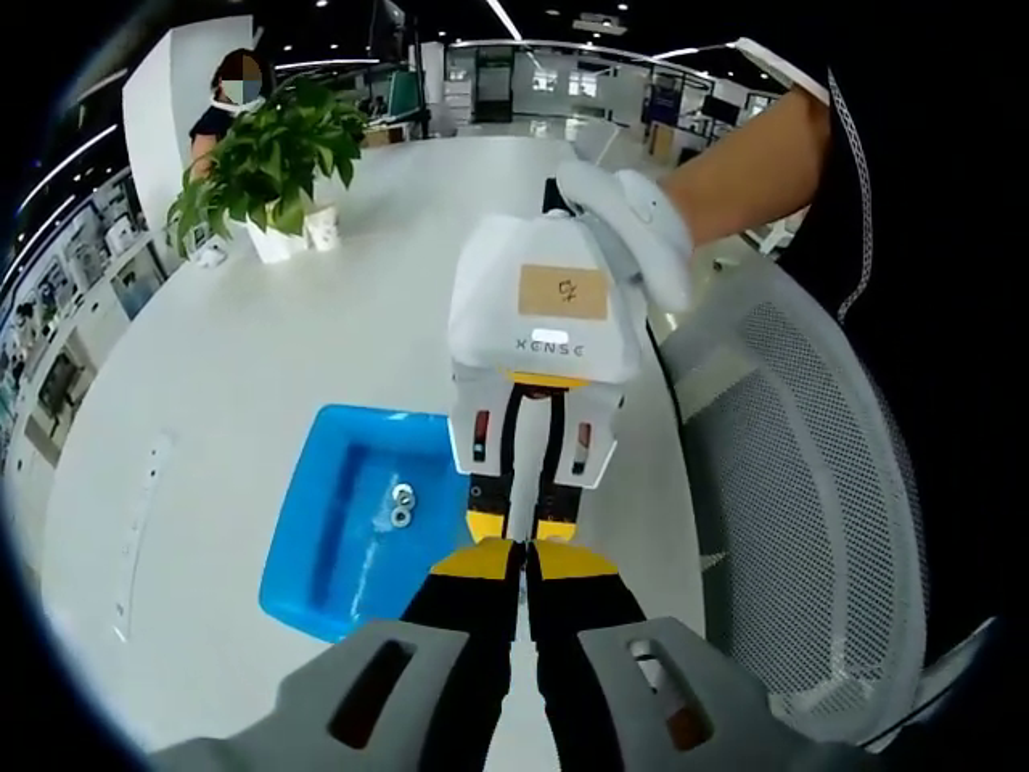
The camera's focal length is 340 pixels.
> Whats the length of the tan square sticker at (573, 293)
I need it in meters.
0.025
> Check which of the blue container at (344, 570) and the potted plant at (301, 135) is farther from the camera.
potted plant
